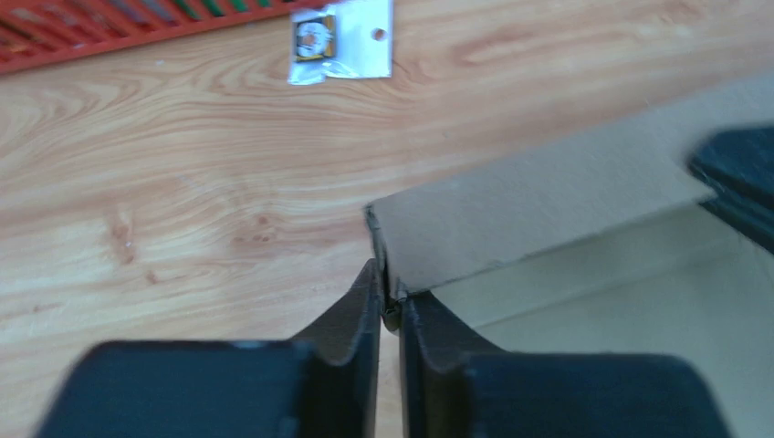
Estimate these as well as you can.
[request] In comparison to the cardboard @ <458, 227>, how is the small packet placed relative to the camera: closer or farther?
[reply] farther
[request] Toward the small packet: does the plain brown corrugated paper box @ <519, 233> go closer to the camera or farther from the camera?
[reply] farther
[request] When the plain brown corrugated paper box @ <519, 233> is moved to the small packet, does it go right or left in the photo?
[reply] left
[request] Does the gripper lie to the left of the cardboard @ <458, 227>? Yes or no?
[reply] Yes.
